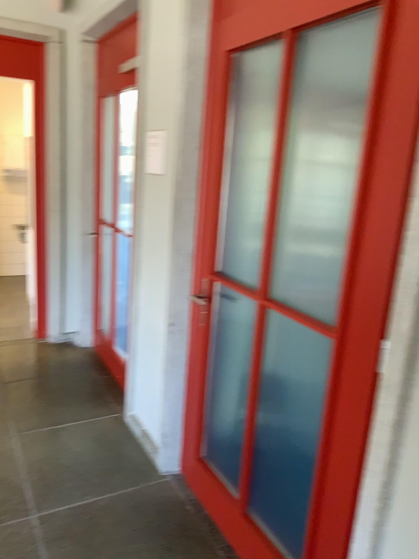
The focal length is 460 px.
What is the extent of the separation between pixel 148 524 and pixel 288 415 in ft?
2.94

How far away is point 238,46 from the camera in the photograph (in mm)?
1750

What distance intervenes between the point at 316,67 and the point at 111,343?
236 centimetres

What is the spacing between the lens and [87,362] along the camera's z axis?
11.8 ft

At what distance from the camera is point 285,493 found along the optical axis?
1647 mm

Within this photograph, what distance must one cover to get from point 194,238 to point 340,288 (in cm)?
88

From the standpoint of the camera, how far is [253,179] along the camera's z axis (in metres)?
2.11

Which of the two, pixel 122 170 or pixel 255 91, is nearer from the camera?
pixel 255 91

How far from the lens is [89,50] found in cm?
347

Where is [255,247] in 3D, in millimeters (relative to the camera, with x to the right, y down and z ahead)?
(217, -124, 2154)

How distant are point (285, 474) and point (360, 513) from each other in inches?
19.4

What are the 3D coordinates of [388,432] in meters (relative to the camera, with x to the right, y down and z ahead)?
(0.42, 0.37, 1.08)

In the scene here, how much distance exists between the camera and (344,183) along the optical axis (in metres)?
1.34

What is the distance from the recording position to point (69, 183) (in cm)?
377

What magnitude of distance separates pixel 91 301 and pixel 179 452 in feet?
5.67

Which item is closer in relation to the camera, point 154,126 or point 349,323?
point 349,323

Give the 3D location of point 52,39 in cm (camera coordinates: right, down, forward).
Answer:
(-117, -176, 348)

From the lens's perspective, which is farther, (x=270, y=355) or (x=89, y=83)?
(x=89, y=83)

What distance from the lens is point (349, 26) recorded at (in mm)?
1532

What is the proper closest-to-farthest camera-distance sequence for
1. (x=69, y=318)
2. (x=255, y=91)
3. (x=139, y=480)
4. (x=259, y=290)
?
1. (x=259, y=290)
2. (x=255, y=91)
3. (x=139, y=480)
4. (x=69, y=318)

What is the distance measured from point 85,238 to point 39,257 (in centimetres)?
42

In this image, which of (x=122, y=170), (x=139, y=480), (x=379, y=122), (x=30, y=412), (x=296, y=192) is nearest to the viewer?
(x=379, y=122)

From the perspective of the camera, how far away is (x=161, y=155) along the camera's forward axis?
2.33 m
